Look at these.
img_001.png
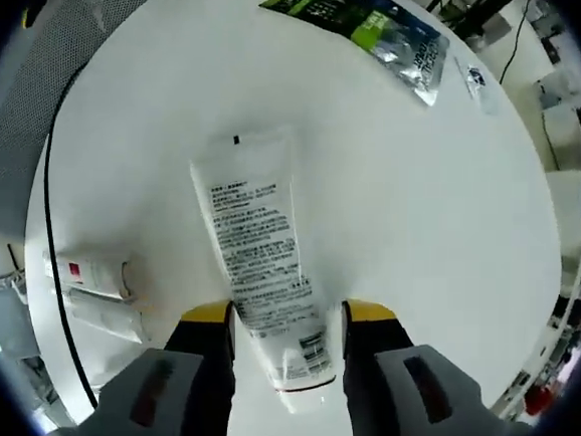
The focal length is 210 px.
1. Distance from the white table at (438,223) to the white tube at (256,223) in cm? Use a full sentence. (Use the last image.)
From the white tube at (256,223) to the white table at (438,223) it is 12.5 centimeters.
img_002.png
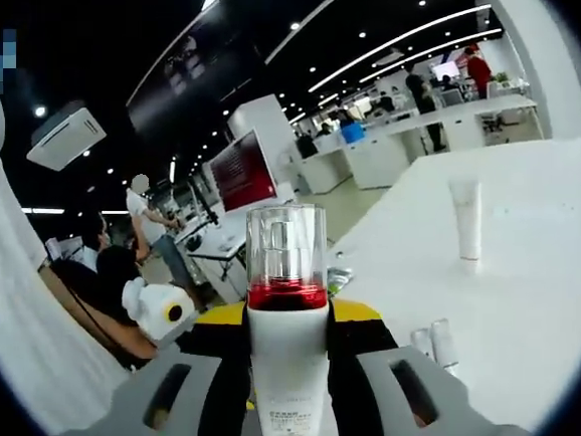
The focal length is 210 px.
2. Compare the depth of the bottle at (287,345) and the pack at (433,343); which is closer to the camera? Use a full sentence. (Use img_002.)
Of the pack at (433,343) and the bottle at (287,345), the one nearer the lens is the bottle.
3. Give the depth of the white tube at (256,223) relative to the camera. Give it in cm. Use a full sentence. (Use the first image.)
Seen from the camera, the white tube at (256,223) lies at a depth of 10.4 centimeters.
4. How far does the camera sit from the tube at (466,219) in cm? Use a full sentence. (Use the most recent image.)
From where the picture was taken, the tube at (466,219) is about 25.0 centimeters away.
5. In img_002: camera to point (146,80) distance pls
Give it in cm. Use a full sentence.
The z-distance from the camera to point (146,80) is 53.8 centimeters.
